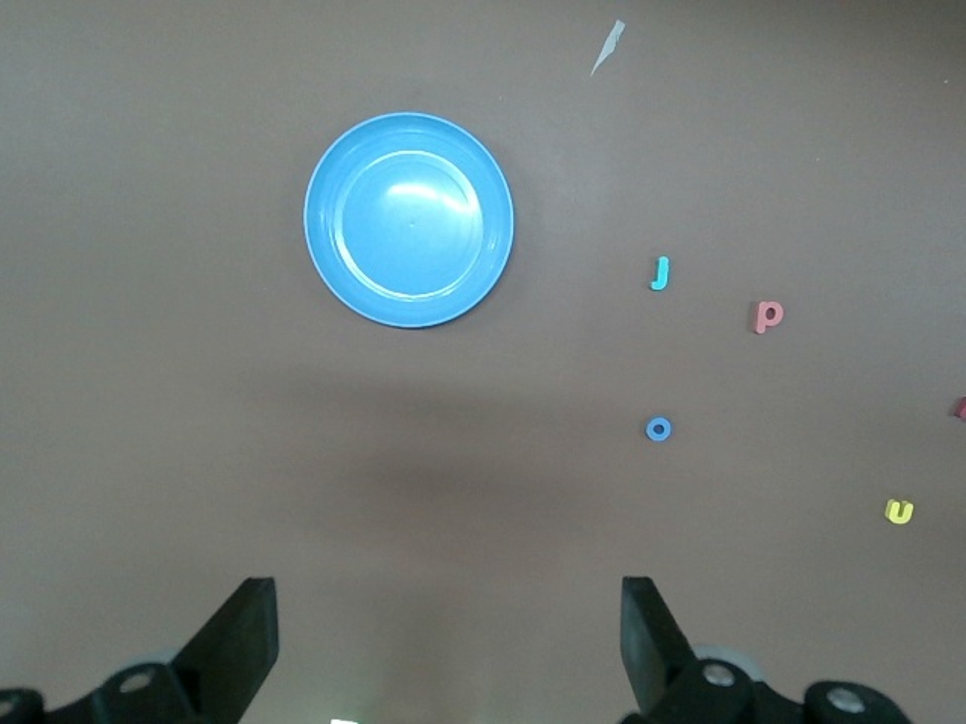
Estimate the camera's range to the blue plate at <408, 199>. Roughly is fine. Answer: I'd say 56 cm.
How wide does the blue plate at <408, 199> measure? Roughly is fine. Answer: Approximately 20 cm.
